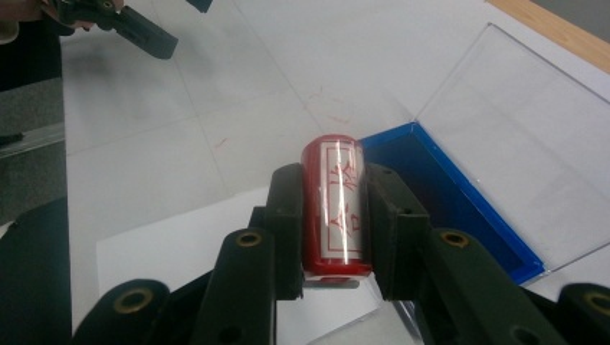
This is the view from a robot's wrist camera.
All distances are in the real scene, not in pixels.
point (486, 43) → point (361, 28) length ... 7.2 in
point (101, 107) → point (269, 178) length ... 6.8 in
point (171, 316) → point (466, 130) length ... 10.5 in
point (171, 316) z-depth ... 2.4 in
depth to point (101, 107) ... 11.0 in
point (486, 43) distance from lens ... 8.1 in
